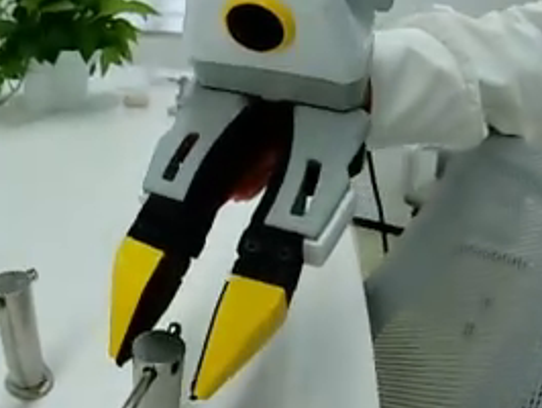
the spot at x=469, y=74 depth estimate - 0.25m.
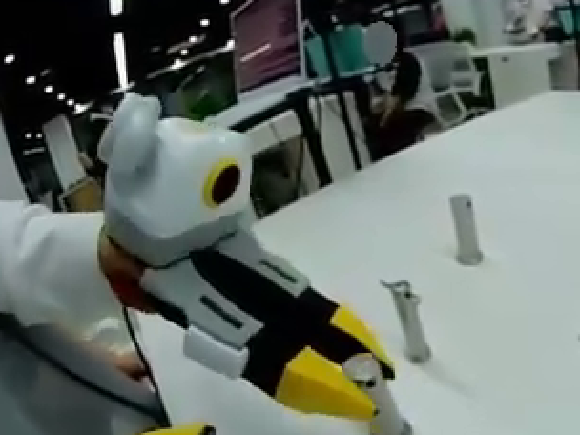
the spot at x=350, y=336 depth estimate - 0.21m.
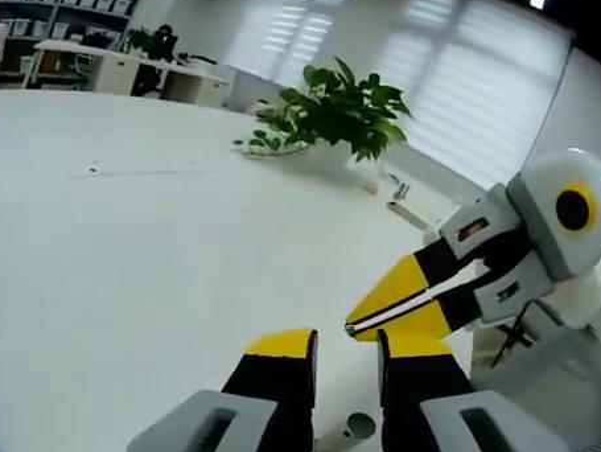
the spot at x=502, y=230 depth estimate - 0.14m.
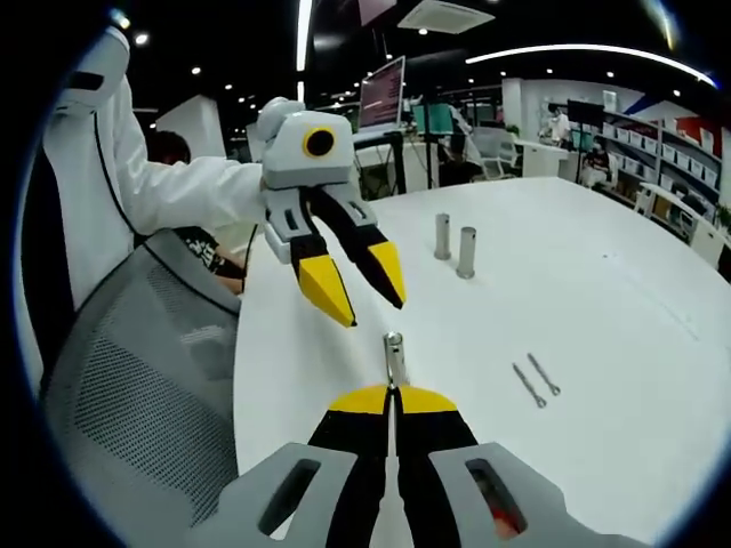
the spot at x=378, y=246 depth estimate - 0.17m.
